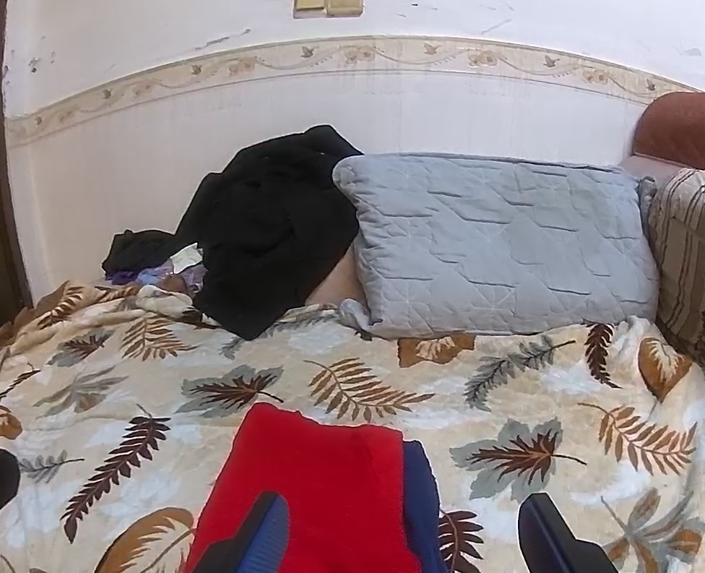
Q: quick check: the surface at 71,365 or the surface at 89,488 closer to cam? Answer in JSON.
A: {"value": "surface at 89,488"}
Q: Camera distance of the surface at 548,66? Measure in inches. Answer in JSON.
A: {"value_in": 37.7}
Q: Find the depth of the surface at 33,298. Measure in inches. Answer in JSON.
A: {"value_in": 48.3}
Q: Roughly how far is the surface at 591,326 from the surface at 459,346 in the actual scene? Measure in inches. Answer in JSON.
A: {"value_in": 9.2}
Q: I want to know how far the surface at 435,118 is from the camera. Measure in inches. Answer in JSON.
A: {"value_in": 40.9}
Q: What is the Euclidean distance between the surface at 89,488 and the surface at 33,298? Measure in inches. Answer in JSON.
A: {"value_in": 45.8}
Q: From this vantage point, how far off is the surface at 459,346? Measure in inches. Answer in JSON.
A: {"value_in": 26.1}
Q: Are the camera and the surface at 591,326 separated by more than 59 inches? Answer in JSON.
A: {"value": false}
